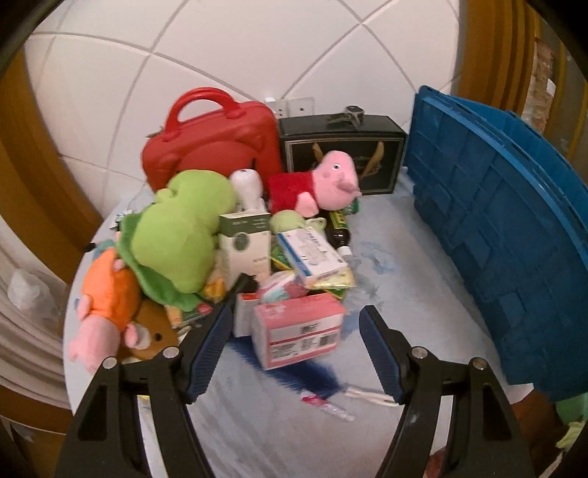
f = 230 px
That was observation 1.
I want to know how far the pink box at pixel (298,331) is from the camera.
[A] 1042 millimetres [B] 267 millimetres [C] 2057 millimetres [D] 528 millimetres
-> [B]
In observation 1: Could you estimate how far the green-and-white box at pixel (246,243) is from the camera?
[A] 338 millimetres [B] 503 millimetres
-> [A]
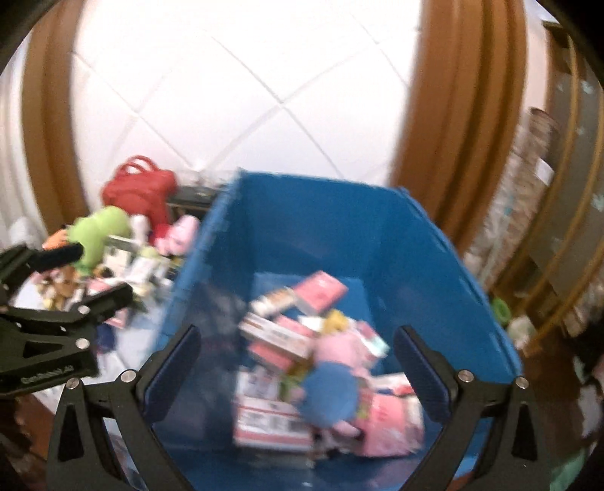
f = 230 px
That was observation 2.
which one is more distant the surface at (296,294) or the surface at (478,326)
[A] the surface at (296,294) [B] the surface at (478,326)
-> [A]
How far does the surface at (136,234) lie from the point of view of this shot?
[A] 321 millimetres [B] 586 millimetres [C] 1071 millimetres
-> [B]
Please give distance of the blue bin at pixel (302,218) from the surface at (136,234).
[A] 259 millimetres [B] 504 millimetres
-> [B]
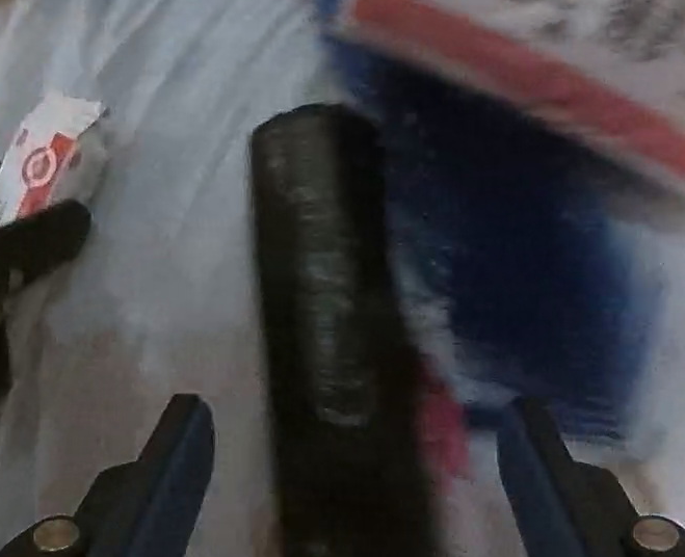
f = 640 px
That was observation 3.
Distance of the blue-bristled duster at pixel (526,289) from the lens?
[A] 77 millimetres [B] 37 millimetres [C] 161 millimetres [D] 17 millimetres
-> [C]
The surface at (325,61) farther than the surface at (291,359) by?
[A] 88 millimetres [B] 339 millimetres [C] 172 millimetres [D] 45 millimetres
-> [D]
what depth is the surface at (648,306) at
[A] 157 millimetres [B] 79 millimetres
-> [A]
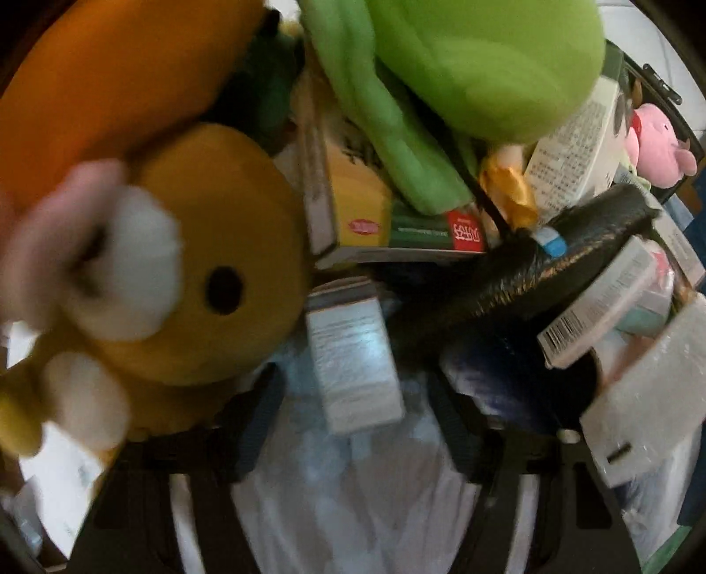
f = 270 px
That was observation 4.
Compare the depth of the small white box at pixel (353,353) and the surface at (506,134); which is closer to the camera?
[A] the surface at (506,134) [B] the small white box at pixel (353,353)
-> [A]
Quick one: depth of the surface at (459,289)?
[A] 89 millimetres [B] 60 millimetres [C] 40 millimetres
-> [A]
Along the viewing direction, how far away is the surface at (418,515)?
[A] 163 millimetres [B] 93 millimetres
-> [B]
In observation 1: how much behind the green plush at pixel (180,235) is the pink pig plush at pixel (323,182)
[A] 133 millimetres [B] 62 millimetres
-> [A]
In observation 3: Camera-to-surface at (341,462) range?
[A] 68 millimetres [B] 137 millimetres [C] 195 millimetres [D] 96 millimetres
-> [B]
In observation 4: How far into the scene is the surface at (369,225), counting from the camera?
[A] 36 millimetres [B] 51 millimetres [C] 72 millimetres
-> [C]
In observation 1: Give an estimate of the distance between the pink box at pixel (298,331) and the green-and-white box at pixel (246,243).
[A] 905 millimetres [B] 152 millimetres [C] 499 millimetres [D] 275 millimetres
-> [B]
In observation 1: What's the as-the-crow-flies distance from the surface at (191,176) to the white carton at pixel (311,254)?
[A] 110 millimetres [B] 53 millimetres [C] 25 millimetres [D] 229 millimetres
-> [D]
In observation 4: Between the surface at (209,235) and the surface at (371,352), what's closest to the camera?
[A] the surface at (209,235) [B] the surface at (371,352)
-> [A]
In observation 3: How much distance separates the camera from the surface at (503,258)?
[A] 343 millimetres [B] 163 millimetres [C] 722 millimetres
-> [B]
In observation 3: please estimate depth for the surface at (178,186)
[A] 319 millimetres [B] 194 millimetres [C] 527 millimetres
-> [B]
